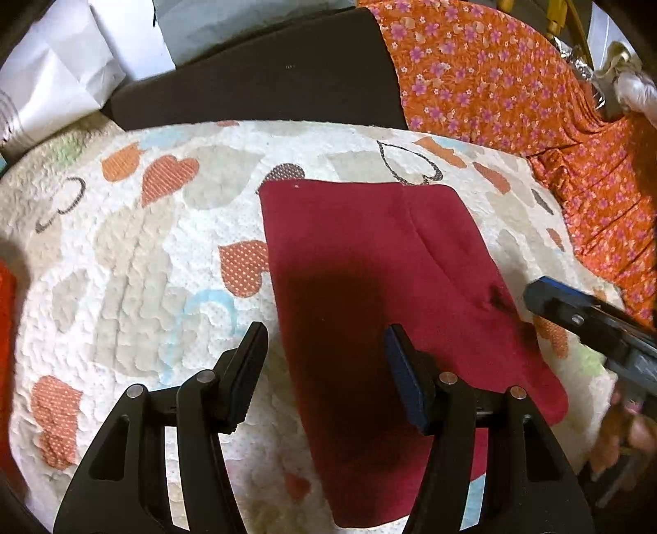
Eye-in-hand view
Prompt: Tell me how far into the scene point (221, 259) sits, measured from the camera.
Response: About 8.8 in.

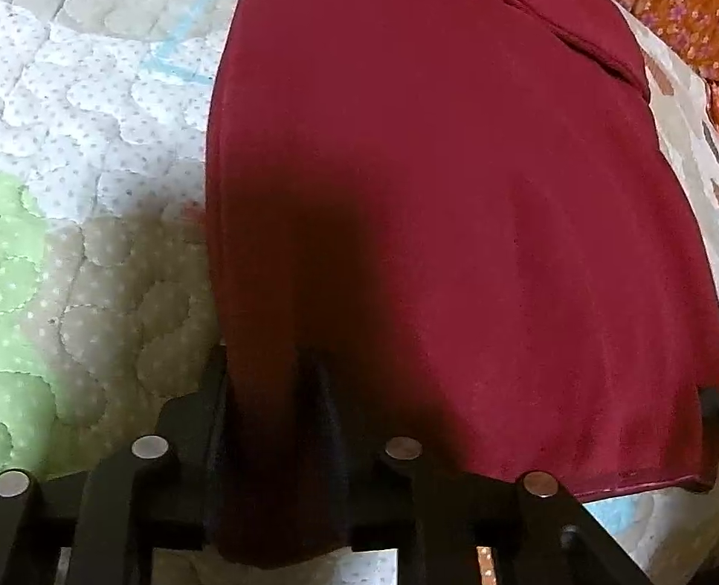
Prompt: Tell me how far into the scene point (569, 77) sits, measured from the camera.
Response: About 10.5 in.

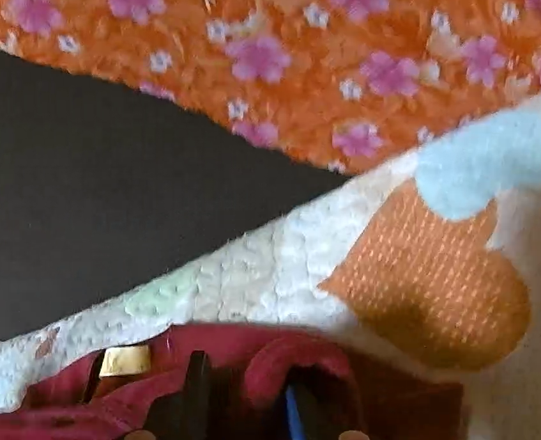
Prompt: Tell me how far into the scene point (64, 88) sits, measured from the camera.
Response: About 8.2 in.

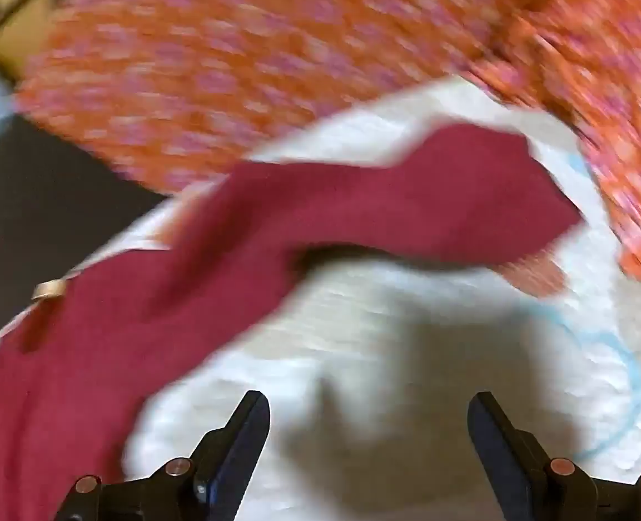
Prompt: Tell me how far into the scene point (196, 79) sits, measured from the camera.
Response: About 13.1 in.

